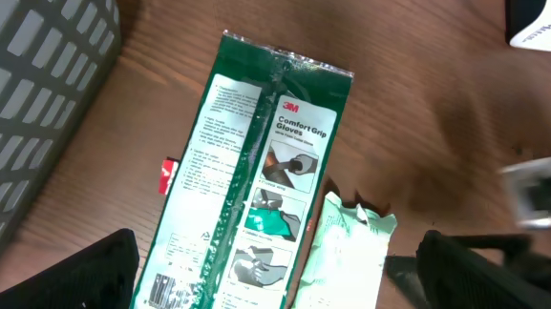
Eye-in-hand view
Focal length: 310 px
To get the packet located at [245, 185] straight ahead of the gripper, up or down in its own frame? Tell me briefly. It's down in the gripper's frame.
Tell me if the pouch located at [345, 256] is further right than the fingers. yes
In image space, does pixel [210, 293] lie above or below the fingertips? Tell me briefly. Pixel [210, 293] appears below the fingertips in the photo.
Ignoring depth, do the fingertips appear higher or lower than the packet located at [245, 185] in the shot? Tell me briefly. The fingertips are lower in the shot.
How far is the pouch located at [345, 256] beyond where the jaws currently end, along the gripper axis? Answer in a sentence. The fingertips would come level with the pouch located at [345, 256] after a forward move of 145 mm.
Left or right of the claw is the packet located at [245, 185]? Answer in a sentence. For alignment with the packet located at [245, 185], the direction of travel is left.
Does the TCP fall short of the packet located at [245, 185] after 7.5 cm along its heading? yes
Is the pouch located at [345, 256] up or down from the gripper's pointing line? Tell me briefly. You'd move down.
